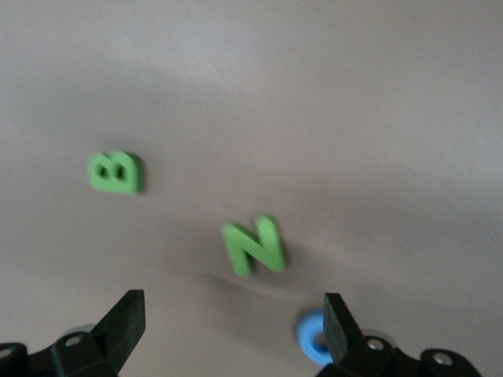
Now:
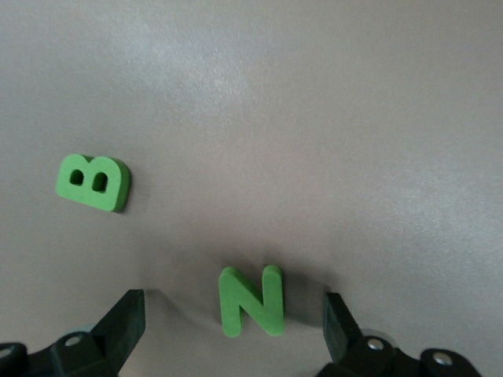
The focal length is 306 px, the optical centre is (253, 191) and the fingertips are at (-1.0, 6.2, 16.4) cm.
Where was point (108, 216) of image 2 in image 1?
[130, 199]
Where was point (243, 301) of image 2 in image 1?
[246, 246]
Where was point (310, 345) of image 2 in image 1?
[312, 277]
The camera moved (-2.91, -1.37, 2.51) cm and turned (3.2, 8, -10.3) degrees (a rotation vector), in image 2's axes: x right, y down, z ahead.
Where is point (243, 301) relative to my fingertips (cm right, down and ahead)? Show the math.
Match in image 1: (246, 246)
Lens distortion: small
Without the rotation = (246, 246) rotated by (-3.2, -8, 10.3) degrees = (191, 259)
Shift in x = 191 - 243 = -52 px
Pixels from centre = 191 - 253 = -62 px
Depth = (focal length * move right - pixels from centre * move ahead) / shift = (306 * (-2.91) - (-62) * 2.51) / (-52) = (-890.46 - (-155.62)) / (-52) = -734.84 / (-52) = 14.1 cm
Right of the camera = (x - centre x) * depth / focal length = (243 - 253) * 14.1 / 306 = -0.5 cm
Down from the camera = (y - centre y) * depth / focal length = (301 - 191) * 14.1 / 306 = 5.1 cm
From the fingertips = (right, down, depth) - fingertips = (-0.5, 5.1, 14.1) - (-1.0, 6.2, 16.4) = (0.5, -1.1, -2.3) cm
Between the fingers? maybe
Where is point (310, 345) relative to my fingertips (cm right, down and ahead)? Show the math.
Match in image 1: (312, 277)
Lens distortion: small
Without the rotation = (312, 277) rotated by (-3.2, -8, 10.3) degrees = (252, 300)
Shift in x = 252 - 310 = -58 px
Pixels from centre = 252 - 253 = -1 px
Depth = (focal length * move right - pixels from centre * move ahead) / shift = (306 * (-2.91) - (-1) * 2.51) / (-58) = (-890.46 - (-2.51)) / (-58) = -887.95 / (-58) = 15.3 cm
Right of the camera = (x - centre x) * depth / focal length = (310 - 253) * 15.3 / 306 = 2.9 cm
Down from the camera = (y - centre y) * depth / focal length = (345 - 191) * 15.3 / 306 = 7.7 cm
From the fingertips = (right, down, depth) - fingertips = (2.9, 7.7, 15.3) - (-1.0, 6.2, 16.4) = (3.9, 1.5, -1.1) cm
Between the fingers? maybe
